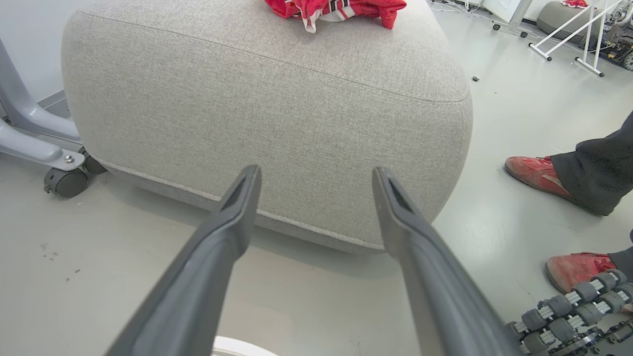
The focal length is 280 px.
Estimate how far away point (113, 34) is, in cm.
31.5
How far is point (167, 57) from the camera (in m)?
0.31
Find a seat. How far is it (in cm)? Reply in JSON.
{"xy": [263, 89], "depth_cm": 29.9}
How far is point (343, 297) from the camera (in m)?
0.44
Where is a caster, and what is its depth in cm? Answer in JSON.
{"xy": [65, 177], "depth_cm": 46.4}
